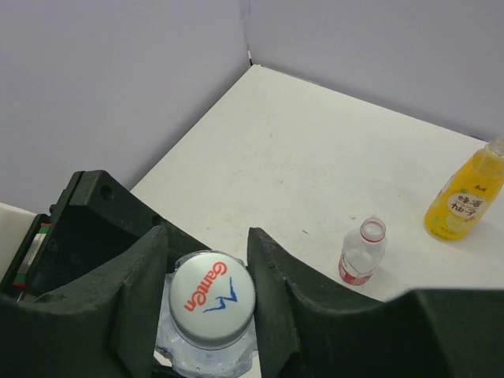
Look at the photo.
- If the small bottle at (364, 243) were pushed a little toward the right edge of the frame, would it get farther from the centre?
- Yes
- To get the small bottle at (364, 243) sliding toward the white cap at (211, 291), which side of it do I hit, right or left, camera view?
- Right
